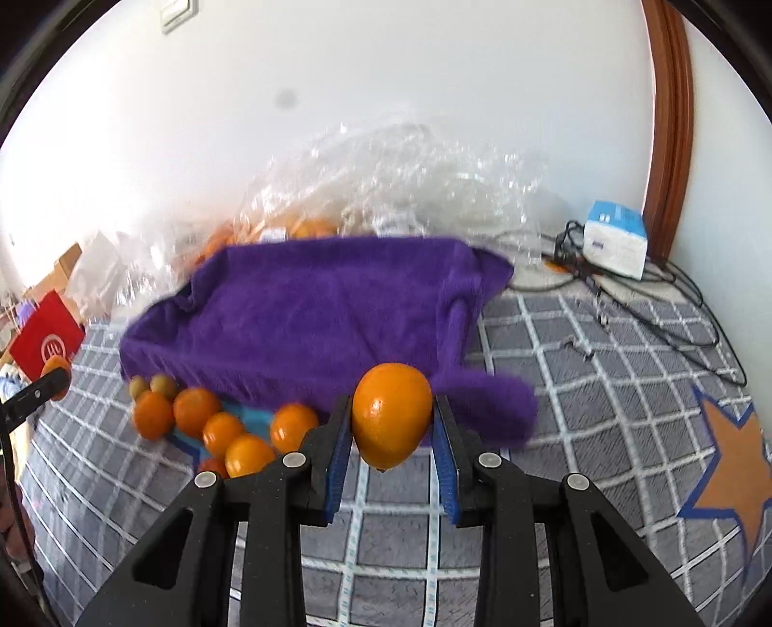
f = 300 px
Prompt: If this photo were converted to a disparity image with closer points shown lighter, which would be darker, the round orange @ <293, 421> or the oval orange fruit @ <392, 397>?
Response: the round orange

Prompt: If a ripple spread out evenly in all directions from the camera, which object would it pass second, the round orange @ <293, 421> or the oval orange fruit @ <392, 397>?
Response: the round orange

